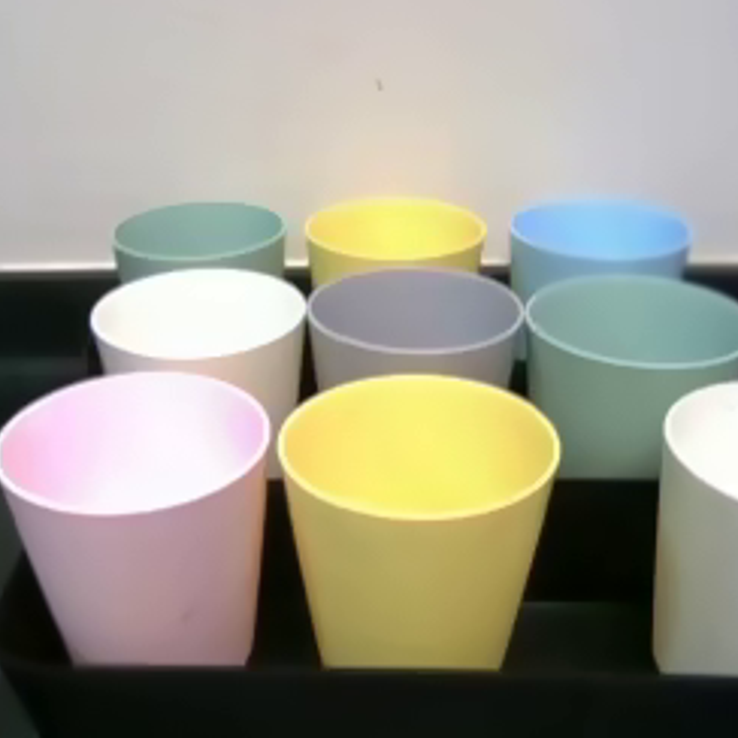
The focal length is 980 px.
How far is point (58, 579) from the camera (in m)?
0.26
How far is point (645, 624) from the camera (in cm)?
32.9
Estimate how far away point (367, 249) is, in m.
0.44
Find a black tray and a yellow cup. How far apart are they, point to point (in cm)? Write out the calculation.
Black tray: at (467, 721), depth ≈ 26.9 cm
Yellow cup: at (415, 521), depth ≈ 23.7 cm
Offset in the image plane ≈ 5.8 cm
Depth offset = 26.9 − 23.7 = 3.2 cm
Straight-line distance = √(offset in the image plane² + depth offset²) = √(5.8² + 3.2²) = 6.6 cm
